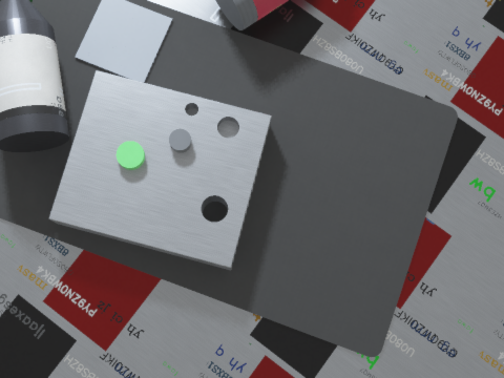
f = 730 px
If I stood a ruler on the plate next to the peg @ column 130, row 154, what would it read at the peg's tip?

0.8 cm

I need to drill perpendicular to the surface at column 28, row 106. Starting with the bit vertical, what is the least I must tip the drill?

14 degrees

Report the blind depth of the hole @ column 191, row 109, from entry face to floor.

1.5 cm

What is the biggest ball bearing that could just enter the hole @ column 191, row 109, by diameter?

1.1 cm

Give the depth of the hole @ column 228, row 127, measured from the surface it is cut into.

1.1 cm

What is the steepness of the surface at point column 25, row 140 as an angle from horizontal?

90 degrees

